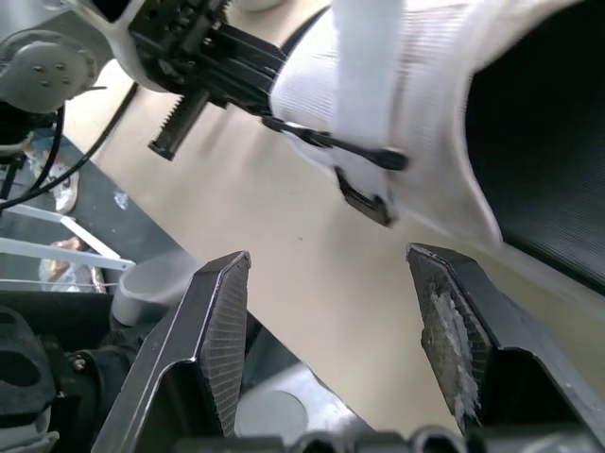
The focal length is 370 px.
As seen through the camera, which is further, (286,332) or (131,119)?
(131,119)

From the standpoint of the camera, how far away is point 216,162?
0.225m

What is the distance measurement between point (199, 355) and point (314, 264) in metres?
0.110

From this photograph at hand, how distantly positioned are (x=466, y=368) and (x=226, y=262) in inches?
2.24

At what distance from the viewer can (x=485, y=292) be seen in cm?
7.0

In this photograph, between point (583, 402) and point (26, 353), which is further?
point (26, 353)

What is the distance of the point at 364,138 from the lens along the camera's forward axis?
0.333 ft

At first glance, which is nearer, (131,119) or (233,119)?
(233,119)

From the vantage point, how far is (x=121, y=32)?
16.3 centimetres

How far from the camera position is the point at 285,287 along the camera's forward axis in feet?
0.575

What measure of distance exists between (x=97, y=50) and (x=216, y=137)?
0.259 feet

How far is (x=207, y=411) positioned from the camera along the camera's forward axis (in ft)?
0.216

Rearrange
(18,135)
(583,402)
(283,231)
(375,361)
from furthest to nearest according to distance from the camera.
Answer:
(18,135) → (283,231) → (375,361) → (583,402)

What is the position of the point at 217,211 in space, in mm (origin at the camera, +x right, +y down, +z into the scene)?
(-49, -10, 214)

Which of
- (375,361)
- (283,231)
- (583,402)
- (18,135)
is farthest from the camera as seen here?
(18,135)

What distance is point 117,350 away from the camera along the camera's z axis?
0.331 meters

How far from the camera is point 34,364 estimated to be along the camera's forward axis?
0.237 metres

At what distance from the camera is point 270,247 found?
0.186m

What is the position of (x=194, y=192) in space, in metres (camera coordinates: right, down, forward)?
(-0.067, -0.023, 0.229)

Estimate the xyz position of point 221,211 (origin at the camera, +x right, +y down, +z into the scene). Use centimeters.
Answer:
(-4.6, -1.0, 21.2)

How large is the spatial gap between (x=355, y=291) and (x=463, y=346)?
0.288ft

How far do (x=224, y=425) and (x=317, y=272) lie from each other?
4.07 inches

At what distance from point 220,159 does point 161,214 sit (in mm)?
58
